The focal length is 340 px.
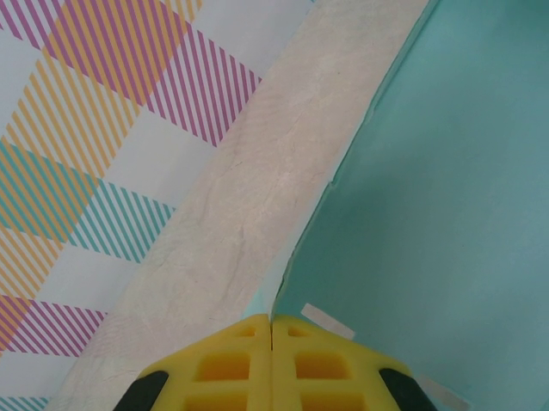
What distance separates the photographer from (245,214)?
0.273 m

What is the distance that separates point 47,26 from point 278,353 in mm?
315

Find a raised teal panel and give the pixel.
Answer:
(447, 171)

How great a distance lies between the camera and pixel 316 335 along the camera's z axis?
7.7 cm

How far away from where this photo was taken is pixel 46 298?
388 mm

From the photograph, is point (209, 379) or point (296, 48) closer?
point (209, 379)

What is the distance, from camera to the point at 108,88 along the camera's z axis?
30.1cm

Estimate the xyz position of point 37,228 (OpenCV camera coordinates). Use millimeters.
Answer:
(-244, 24, 341)

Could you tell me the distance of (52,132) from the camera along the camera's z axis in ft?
0.992

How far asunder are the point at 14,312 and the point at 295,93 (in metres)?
0.398

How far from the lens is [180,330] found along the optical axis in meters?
0.282

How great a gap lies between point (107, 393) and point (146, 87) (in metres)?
0.308

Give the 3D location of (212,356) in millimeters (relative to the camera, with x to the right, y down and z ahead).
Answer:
(-13, 32, 70)

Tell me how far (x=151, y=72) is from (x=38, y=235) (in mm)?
207

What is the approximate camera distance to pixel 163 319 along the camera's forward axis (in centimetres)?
30.9

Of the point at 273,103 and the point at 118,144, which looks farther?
the point at 118,144

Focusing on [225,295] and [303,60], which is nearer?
[225,295]

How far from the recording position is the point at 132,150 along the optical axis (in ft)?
1.108
